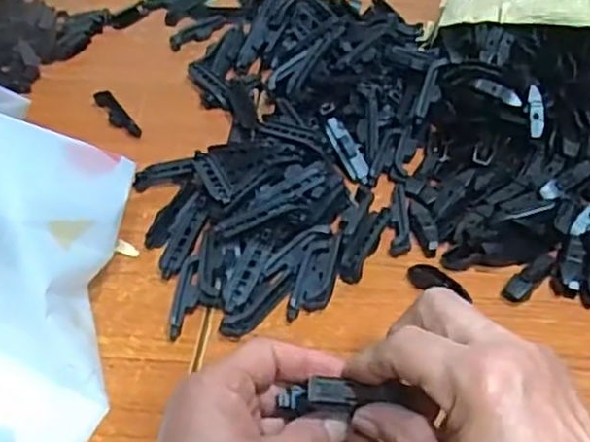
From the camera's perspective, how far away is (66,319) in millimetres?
457

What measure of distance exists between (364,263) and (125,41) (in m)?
0.41

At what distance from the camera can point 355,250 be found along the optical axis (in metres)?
0.55

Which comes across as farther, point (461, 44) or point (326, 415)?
point (461, 44)

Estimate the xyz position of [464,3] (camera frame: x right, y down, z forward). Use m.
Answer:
(0.164, -0.211, 0.694)

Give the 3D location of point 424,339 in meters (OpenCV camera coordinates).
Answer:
(0.055, 0.051, 0.307)

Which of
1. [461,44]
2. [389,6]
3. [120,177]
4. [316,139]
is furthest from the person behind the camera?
[389,6]

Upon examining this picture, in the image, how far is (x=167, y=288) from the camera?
53.5 cm

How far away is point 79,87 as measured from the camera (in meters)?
0.72

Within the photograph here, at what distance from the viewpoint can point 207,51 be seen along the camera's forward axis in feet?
2.46

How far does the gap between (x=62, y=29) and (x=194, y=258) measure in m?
0.38

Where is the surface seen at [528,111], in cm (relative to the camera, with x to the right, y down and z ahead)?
(20.5, -9.7, 63.0)

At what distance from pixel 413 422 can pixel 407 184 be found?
0.31 m

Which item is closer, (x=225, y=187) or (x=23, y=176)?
(x=23, y=176)

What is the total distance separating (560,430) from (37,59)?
646 millimetres

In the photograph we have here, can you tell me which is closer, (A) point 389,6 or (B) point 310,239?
(B) point 310,239

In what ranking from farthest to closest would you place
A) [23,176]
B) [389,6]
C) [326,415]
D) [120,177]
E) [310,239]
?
1. [389,6]
2. [310,239]
3. [120,177]
4. [23,176]
5. [326,415]

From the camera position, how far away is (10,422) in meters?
0.45

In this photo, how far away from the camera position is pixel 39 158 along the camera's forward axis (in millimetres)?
436

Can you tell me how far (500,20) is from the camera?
66.7cm

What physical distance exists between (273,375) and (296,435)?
0.104 feet

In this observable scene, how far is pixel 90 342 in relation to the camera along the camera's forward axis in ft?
1.54

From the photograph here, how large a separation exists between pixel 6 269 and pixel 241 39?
39.0 centimetres
